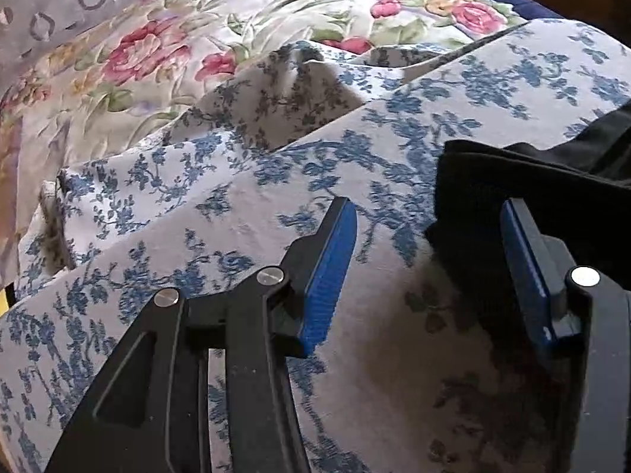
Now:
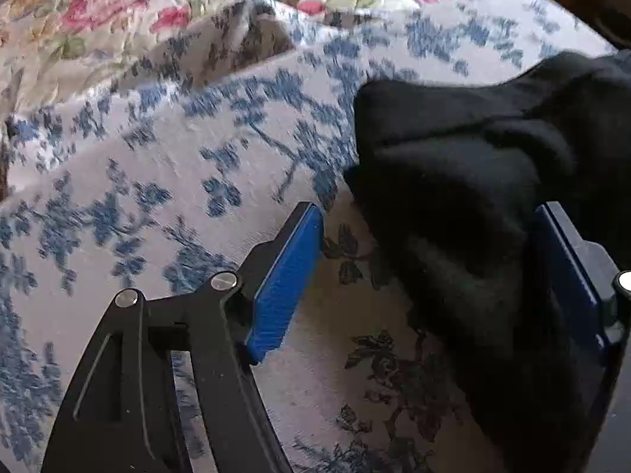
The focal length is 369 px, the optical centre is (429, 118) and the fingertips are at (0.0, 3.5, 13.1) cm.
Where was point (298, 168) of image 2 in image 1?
[377, 228]
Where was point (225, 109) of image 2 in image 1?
[298, 174]
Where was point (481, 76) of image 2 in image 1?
[540, 119]
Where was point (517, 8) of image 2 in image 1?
[565, 40]
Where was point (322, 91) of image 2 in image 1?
[391, 150]
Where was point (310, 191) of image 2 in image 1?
[391, 250]
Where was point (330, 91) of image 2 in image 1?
[399, 148]
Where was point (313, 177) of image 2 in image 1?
[392, 236]
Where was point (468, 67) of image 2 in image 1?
[527, 111]
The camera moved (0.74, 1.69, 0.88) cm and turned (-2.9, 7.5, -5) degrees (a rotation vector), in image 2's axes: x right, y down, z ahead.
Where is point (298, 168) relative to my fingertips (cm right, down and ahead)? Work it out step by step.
Same point in image 1: (377, 228)
Lens distortion: small
With the camera's turn undone = (377, 228) rotated by (2.9, -7.5, 5) degrees = (319, 204)
Shift in y = 204 - 168 = 36 px
Pixels from centre = 204 - 118 = 86 px
Depth = (focal length * move down - pixels from centre * move ahead) / shift = (369 * 1.69 - 86 * 0.88) / 36 = (623.61 - 75.68) / 36 = 547.93 / 36 = 15.2 cm
Right of the camera: about -5.7 cm
Down from the camera: about 2.2 cm
Offset = (right, down, depth) - fingertips = (-5.7, 2.2, 15.2) - (0.0, 3.5, 13.1) = (-5.7, -1.3, 2.1) cm
Is that point where the fingertips would close? no
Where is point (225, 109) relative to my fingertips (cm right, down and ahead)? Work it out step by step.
Same point in image 1: (298, 174)
Lens distortion: too large to triangulate
Estimated depth: about 15.7 cm
Right of the camera: about -9.7 cm
Down from the camera: about -0.4 cm
Offset = (right, down, depth) - fingertips = (-9.7, -0.4, 15.7) - (0.0, 3.5, 13.1) = (-9.7, -3.9, 2.6) cm
Is that point where the fingertips would close? no
